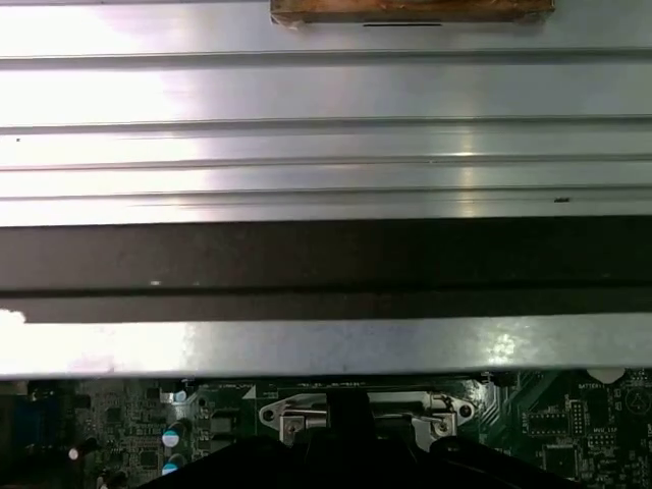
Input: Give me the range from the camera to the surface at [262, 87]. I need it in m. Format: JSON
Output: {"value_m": 0.23}
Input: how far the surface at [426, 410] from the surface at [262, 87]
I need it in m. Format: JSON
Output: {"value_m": 0.19}
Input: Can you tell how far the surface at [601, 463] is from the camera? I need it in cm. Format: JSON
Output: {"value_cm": 19}
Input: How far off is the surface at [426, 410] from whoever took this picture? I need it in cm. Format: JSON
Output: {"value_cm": 19}
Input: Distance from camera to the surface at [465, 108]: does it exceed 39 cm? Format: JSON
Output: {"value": false}
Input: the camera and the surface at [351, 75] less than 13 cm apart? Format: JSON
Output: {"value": false}
